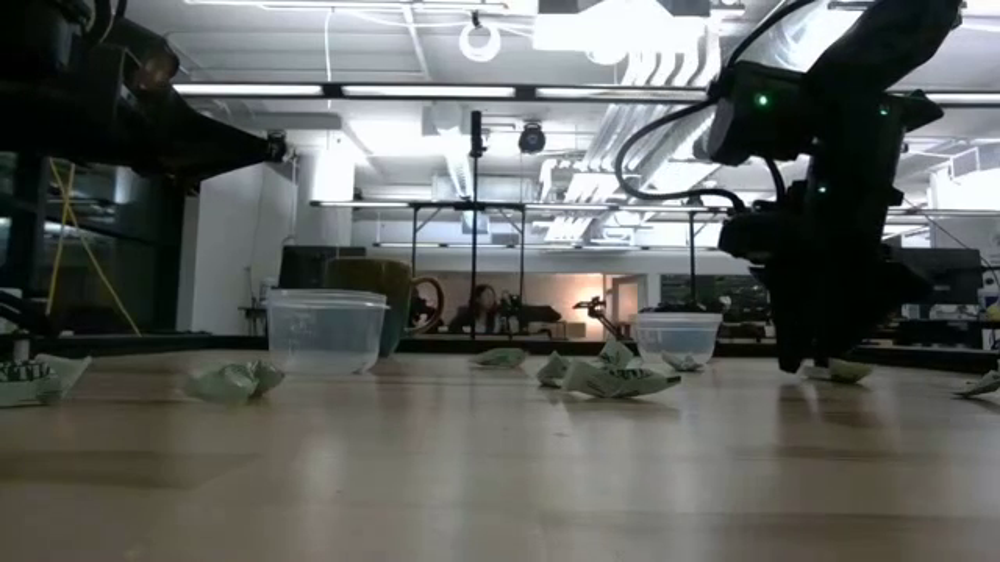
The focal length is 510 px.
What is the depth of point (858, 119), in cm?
36.5
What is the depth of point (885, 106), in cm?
36.0
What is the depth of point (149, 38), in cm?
39.9
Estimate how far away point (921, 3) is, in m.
0.364
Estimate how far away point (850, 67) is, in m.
0.356
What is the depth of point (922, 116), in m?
0.370
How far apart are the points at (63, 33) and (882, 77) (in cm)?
62.2
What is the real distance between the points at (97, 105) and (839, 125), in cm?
50.7
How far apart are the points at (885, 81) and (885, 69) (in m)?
0.013
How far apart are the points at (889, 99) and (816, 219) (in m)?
0.096
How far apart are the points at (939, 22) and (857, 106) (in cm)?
8.0
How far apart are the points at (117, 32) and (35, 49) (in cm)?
5.8
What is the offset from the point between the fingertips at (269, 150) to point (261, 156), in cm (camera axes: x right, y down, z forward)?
-1.0, 0.3, 0.8
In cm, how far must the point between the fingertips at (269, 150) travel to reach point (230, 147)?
3.4
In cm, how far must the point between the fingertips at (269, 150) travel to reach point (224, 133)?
3.8
